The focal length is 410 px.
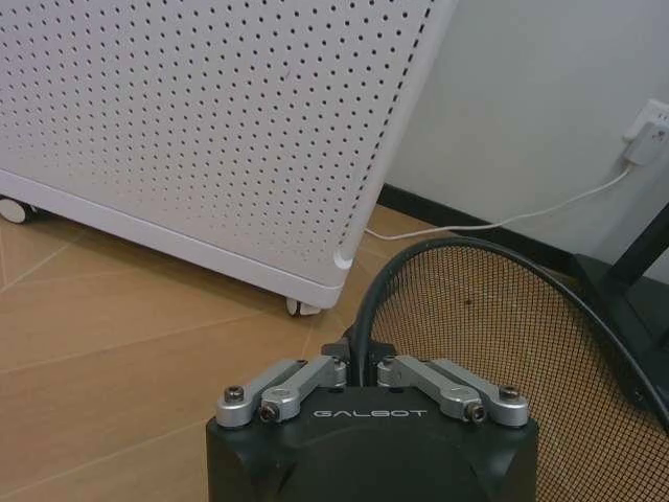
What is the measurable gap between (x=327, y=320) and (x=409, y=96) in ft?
1.23

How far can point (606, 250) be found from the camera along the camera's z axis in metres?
1.03

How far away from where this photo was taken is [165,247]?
59.6 cm

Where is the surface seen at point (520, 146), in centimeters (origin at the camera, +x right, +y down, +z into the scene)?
(42.7, -25.5, 94.5)

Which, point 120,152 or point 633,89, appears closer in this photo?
point 120,152

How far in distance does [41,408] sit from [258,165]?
0.36 meters

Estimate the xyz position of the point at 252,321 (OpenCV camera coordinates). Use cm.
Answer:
(-12.6, 9.8, 62.9)

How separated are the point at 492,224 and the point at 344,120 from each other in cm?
71.6

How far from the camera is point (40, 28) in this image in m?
0.46

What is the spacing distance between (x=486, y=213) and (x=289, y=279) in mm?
657

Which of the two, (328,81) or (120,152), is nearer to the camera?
(328,81)

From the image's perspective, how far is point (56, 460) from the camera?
0.41m

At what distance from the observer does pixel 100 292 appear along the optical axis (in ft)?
1.93

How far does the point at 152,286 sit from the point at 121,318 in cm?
7.6

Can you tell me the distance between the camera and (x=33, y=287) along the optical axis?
56.0 centimetres

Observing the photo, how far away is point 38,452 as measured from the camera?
1.339ft

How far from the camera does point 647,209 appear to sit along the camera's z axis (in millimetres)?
966

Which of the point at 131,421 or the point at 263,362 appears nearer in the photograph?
the point at 131,421

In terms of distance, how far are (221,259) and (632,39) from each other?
88.7cm

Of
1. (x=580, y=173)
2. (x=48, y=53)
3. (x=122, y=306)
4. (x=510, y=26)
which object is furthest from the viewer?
(x=580, y=173)

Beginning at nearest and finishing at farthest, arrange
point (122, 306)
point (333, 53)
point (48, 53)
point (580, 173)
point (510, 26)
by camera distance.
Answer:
point (333, 53), point (48, 53), point (122, 306), point (510, 26), point (580, 173)

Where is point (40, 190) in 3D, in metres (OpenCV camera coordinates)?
(-0.421, -0.095, 0.583)

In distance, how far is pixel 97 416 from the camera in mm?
451
